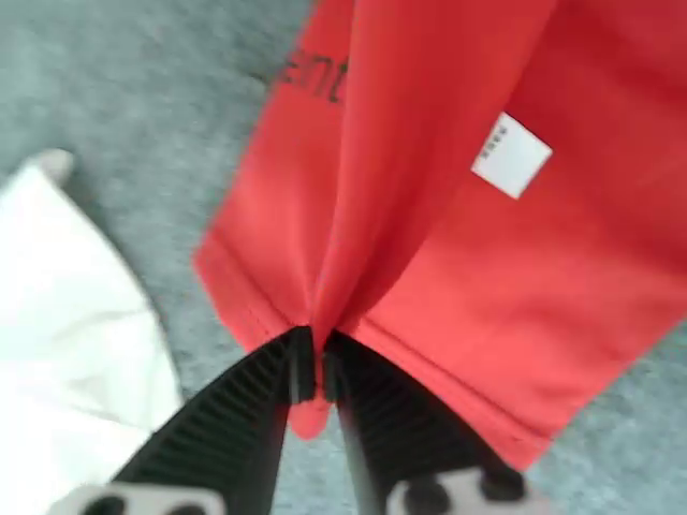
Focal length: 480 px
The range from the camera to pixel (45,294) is 19.9 cm.
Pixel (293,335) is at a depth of 12.7 cm.
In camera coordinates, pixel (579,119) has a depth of 16.6 cm.
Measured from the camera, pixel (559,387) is 20.5 cm away.
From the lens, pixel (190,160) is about 20.1 cm away.
